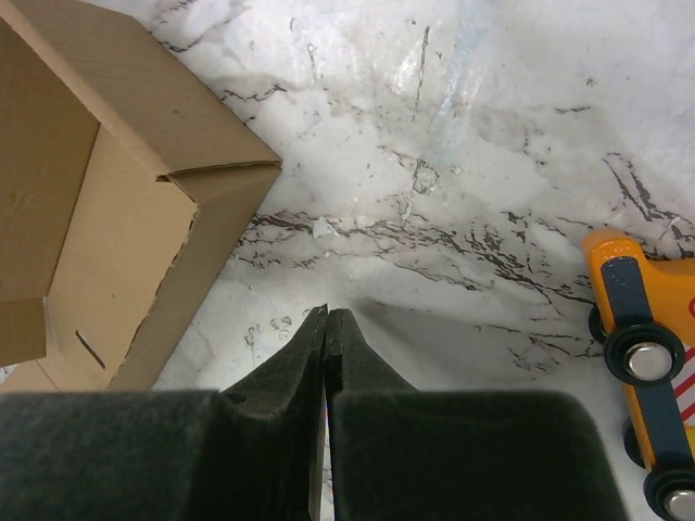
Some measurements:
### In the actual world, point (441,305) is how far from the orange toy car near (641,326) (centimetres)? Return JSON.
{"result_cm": 6.0}

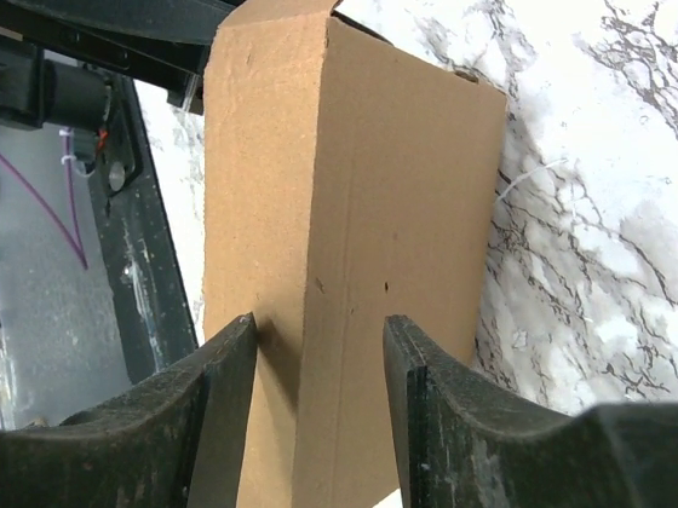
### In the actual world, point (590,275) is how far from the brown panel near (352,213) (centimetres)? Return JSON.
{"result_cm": 14.1}

